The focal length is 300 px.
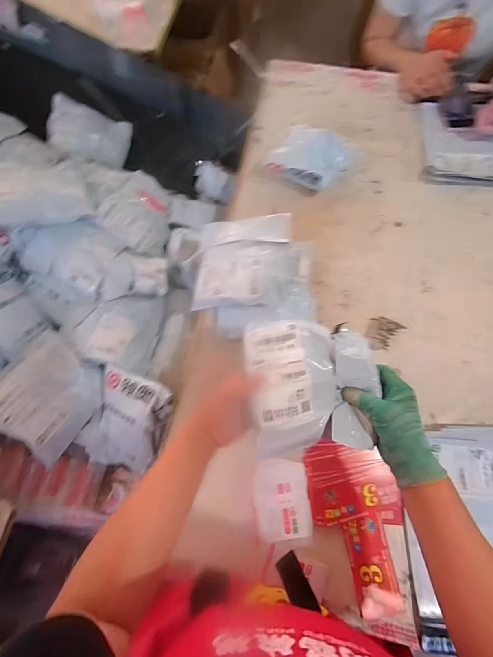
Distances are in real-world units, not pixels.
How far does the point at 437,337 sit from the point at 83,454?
0.767 metres

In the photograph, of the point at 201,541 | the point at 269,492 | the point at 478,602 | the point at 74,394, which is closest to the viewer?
the point at 478,602

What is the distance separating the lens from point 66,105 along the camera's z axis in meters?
0.764

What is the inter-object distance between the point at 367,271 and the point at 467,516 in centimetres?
45.2

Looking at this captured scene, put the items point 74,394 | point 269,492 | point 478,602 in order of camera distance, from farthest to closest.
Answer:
point 74,394
point 269,492
point 478,602

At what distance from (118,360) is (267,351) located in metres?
0.412

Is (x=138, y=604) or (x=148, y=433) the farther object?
(x=148, y=433)

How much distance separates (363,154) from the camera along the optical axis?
0.721m

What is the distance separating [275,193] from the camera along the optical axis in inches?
27.32

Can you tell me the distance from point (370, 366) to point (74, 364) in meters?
0.580

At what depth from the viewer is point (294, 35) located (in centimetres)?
190.0

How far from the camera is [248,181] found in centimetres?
70.3

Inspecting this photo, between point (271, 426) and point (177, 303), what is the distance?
17.65 inches

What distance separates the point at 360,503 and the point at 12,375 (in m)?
0.683

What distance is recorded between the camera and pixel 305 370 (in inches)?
15.67

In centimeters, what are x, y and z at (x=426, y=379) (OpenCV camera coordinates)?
(33.8, 9.6, 56.8)

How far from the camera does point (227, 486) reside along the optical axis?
496 mm

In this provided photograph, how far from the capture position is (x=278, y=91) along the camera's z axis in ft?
2.429

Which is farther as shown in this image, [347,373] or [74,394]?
[74,394]

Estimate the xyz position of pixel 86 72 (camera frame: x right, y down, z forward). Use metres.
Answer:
(-0.423, -0.677, 0.803)

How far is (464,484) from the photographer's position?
0.508 m

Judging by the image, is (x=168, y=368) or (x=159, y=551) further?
(x=168, y=368)

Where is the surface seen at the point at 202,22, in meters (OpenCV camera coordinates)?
(-0.182, -1.264, 1.251)
